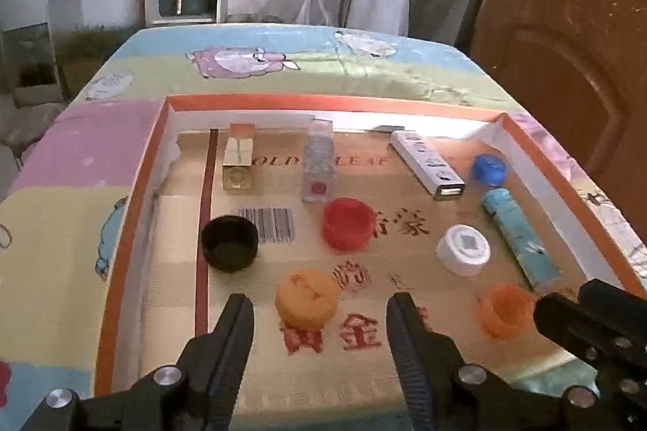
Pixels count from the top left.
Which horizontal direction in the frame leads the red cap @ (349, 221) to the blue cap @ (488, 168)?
right

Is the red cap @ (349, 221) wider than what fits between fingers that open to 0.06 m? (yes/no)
No.

